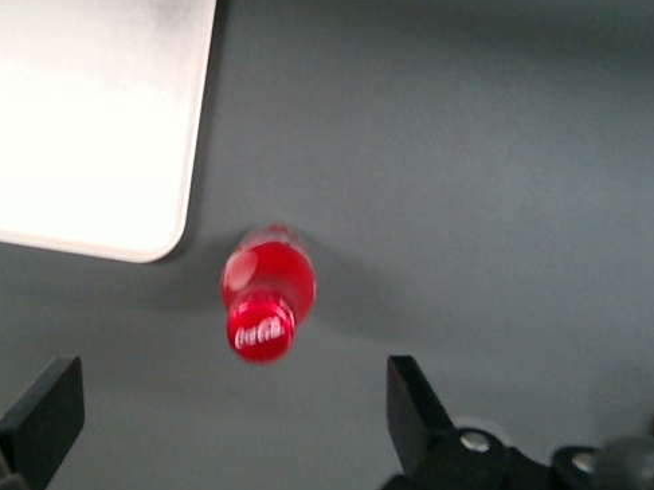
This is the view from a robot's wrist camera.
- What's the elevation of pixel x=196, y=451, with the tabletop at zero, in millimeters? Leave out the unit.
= 0
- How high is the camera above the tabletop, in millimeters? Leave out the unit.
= 388
